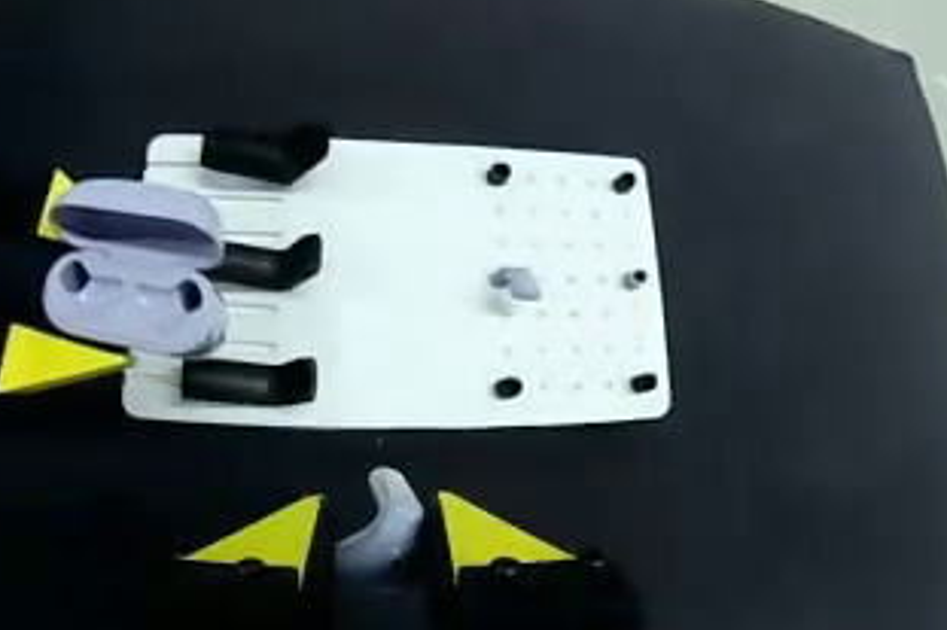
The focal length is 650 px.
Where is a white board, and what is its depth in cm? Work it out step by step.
Pixel: (409, 330)
Edges: (394, 427), (404, 145)
Size in pixels = √((404 - 394)² + (427 - 145)²) = 282 px
True size ≈ 15.6 cm
Distance from the camera = focal length × true size / size in pixels = 650 × 15.6 / 282 = 36.0 cm
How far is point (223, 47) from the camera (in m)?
0.370
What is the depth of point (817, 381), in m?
0.362
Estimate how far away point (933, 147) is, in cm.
44.2
